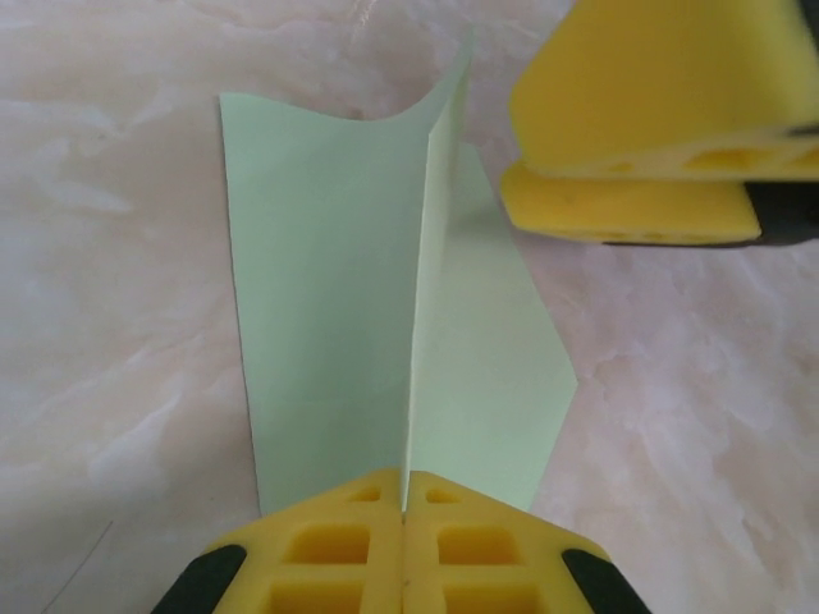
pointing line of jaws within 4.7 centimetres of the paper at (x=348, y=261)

yes

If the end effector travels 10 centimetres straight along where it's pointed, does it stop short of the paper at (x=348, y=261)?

no

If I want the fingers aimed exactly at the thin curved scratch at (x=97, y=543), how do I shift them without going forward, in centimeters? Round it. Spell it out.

left five centimetres / down zero centimetres

